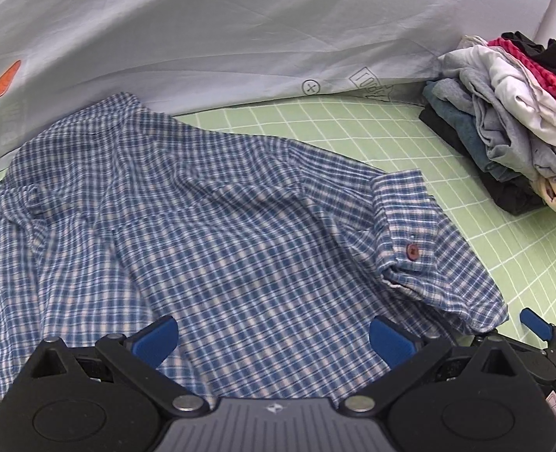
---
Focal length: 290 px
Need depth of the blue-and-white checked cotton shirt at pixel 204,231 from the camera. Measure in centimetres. 23.9 cm
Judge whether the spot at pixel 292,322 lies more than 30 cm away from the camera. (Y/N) N
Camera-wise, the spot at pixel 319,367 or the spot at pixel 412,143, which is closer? The spot at pixel 319,367
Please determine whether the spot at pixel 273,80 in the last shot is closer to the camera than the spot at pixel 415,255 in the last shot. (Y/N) N
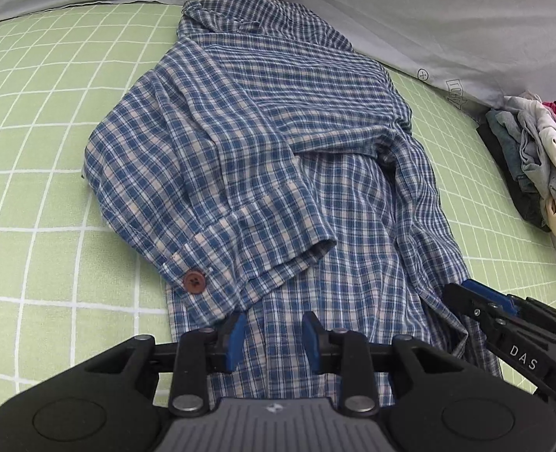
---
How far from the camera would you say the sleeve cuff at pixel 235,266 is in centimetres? 16.4 cm
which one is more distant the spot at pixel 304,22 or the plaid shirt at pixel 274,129 The spot at pixel 304,22
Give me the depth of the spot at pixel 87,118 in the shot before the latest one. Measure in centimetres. 28.0 cm
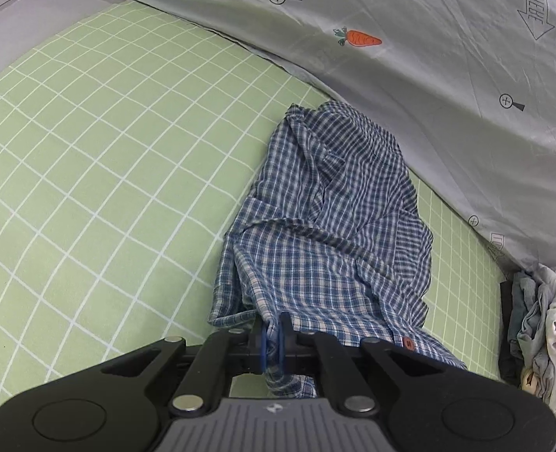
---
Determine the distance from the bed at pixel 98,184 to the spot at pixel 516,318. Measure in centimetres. 77.1 cm
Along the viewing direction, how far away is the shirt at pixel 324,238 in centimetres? 28.1 cm
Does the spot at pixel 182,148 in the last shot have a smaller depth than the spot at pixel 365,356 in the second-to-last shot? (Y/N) N
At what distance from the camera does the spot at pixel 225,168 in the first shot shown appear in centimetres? 29.9 cm
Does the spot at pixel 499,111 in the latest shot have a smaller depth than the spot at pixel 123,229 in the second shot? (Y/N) N
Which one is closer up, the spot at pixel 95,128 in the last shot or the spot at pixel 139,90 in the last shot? The spot at pixel 95,128 in the last shot
